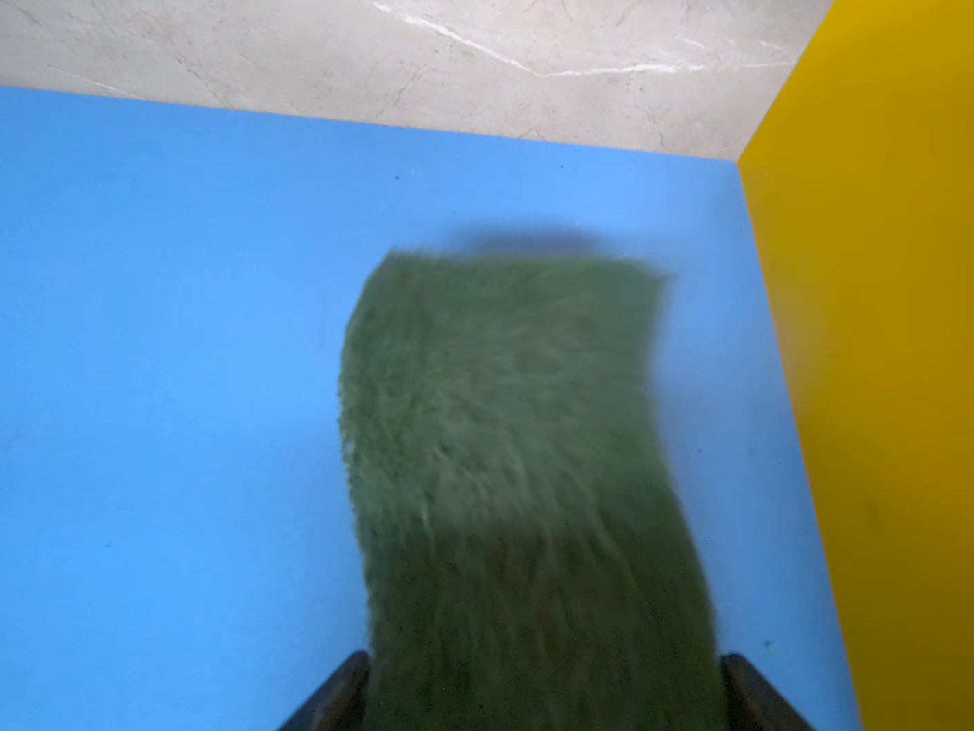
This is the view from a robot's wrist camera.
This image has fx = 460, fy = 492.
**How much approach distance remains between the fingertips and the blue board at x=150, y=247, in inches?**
3in

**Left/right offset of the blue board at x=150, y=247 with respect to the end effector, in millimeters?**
108mm left

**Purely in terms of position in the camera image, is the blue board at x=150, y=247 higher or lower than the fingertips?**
higher

